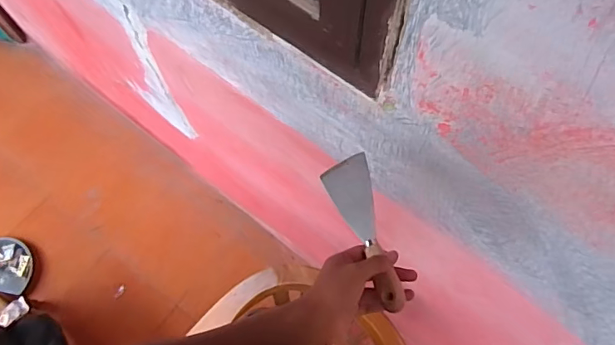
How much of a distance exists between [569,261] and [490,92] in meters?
0.305

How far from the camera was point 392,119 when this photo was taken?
0.686 meters

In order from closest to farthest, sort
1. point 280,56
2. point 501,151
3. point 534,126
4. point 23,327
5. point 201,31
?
point 534,126
point 501,151
point 280,56
point 201,31
point 23,327

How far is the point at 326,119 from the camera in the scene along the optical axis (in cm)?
83.4

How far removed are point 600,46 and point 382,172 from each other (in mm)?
490

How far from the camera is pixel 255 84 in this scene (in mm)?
915

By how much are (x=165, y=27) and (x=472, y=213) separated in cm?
70.7

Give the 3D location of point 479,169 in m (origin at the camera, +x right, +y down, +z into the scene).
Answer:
(0.226, -0.004, 0.638)

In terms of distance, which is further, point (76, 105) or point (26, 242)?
point (76, 105)

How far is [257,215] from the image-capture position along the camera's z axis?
200.6 centimetres

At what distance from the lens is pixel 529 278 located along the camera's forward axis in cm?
78.2

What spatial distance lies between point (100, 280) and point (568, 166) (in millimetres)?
1922

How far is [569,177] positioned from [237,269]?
5.336 feet

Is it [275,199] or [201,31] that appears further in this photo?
[275,199]

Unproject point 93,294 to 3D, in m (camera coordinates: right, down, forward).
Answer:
(-0.879, 0.503, 1.988)

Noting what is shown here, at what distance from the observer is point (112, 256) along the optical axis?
79.11 inches

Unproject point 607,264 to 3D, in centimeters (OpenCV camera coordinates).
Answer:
(38.0, 11.6, 61.2)

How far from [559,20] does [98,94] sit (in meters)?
2.128

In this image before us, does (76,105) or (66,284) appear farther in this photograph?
(76,105)

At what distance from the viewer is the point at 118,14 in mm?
1142

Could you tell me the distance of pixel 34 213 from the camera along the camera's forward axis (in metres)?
2.092

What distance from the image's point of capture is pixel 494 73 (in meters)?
0.485

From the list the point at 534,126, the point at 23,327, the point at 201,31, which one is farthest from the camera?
the point at 23,327
